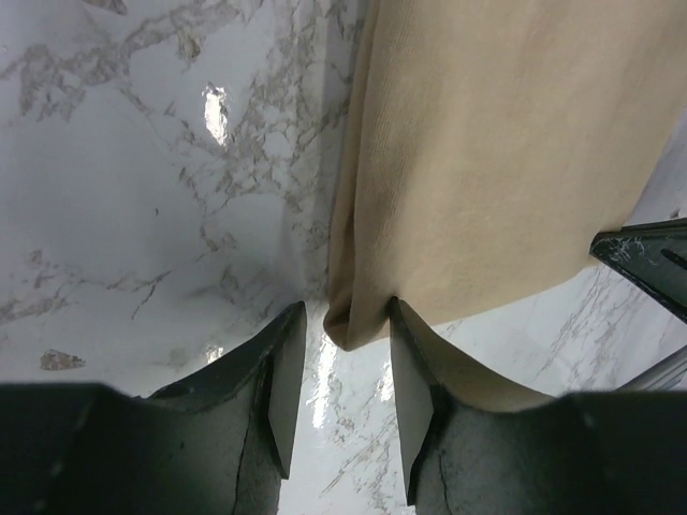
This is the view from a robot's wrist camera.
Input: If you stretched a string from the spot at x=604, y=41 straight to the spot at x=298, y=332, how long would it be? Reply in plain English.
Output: roughly 0.158m
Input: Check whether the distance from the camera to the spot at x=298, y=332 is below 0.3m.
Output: Yes.
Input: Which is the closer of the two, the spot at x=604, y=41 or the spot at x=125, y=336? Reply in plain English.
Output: The spot at x=125, y=336 is the nearer one.
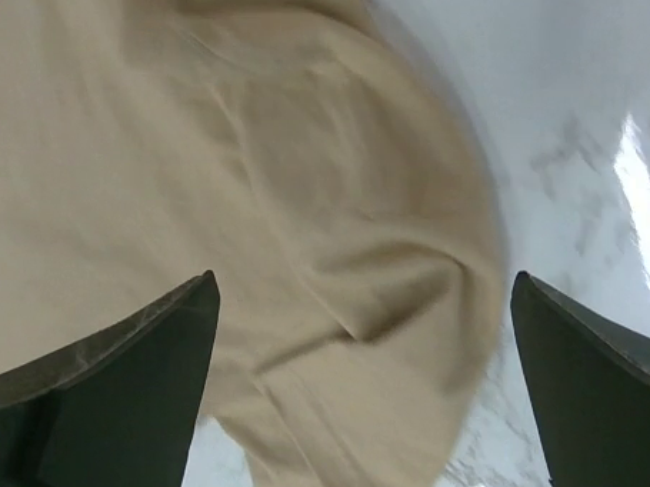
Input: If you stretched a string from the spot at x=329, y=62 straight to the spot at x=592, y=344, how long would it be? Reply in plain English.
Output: roughly 0.163m
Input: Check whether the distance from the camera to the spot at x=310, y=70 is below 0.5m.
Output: Yes.
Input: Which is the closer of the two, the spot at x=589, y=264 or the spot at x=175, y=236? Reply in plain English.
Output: The spot at x=589, y=264 is the nearer one.
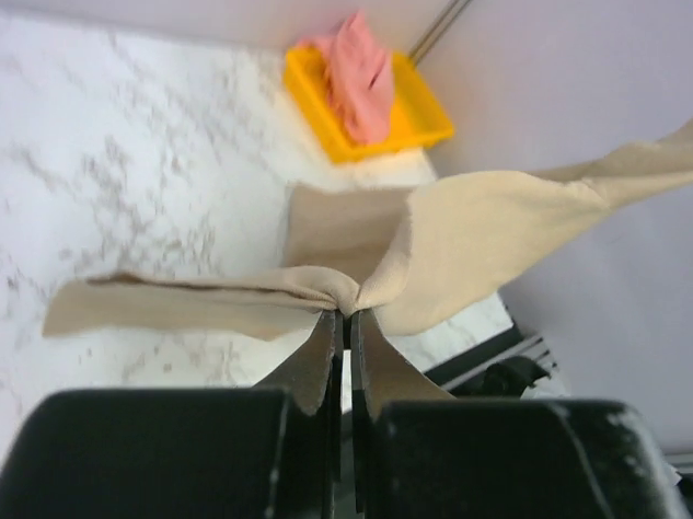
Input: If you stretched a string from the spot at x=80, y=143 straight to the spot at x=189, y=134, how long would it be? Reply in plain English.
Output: roughly 0.159m
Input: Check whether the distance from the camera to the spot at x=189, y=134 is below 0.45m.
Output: No.
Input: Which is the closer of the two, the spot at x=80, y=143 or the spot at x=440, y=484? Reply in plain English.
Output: The spot at x=440, y=484 is the nearer one.
